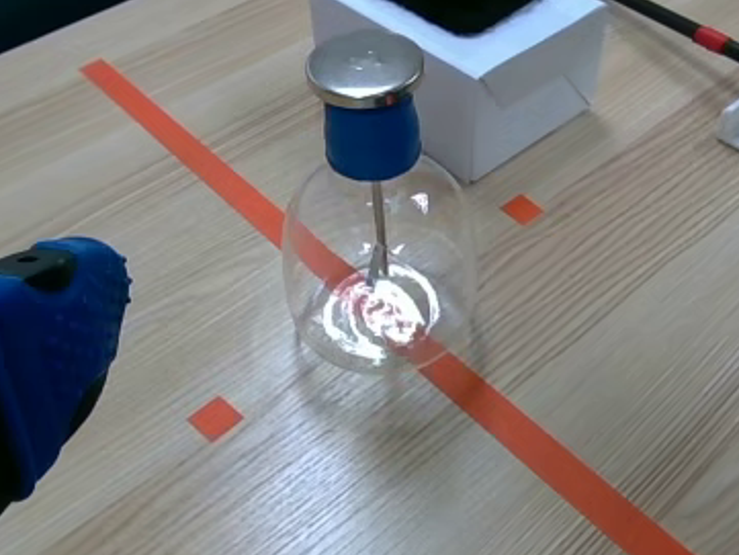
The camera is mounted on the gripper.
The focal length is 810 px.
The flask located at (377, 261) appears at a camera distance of 13.9 inches.
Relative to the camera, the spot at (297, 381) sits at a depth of 15.9 inches.
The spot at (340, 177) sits 13.6 inches from the camera.
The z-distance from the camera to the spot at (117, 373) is 16.1 inches.
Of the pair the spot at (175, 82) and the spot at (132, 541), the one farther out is the spot at (175, 82).
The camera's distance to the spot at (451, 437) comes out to 14.9 inches.
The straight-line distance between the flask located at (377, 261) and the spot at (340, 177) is 1.6 inches.
